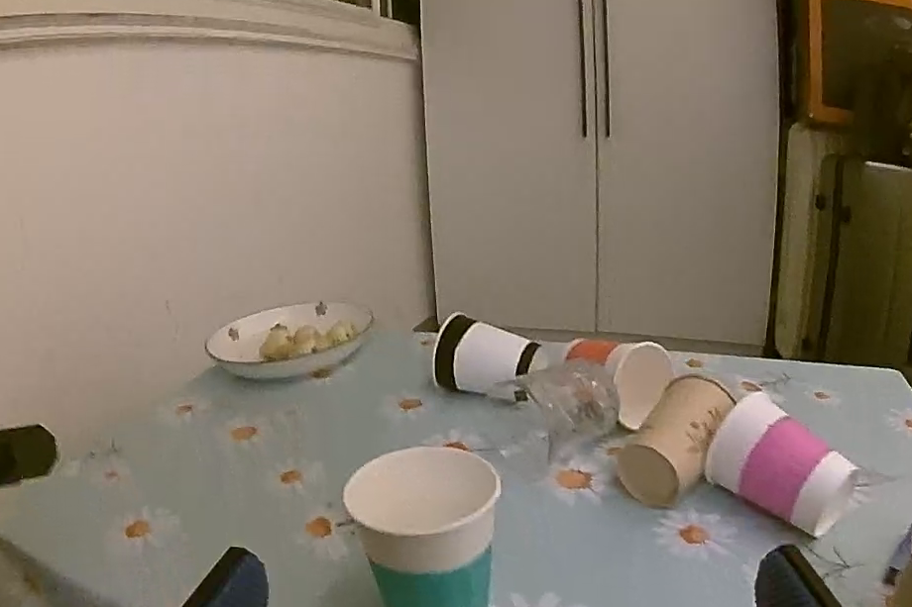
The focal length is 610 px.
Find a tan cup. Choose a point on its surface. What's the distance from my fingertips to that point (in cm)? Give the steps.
Where the fingertips would meet: at (511, 556), depth ~ 12.9 cm
Tan cup: at (660, 464), depth ~ 39.2 cm
Forward = object depth - fingertip depth = 39.2 - 12.9 = 26.3 cm
Right of the fingertips ~ 10.1 cm
Down from the fingertips ~ 1.4 cm
Distance = sqrt(forward**2 + right**2 + down**2) = sqrt(26.3**2 + 10.1**2 + 1.4**2) = 28.2 cm
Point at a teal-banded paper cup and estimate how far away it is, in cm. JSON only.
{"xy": [423, 505], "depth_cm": 30.5}
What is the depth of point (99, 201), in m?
0.719
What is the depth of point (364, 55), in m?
1.361
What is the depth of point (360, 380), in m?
0.631
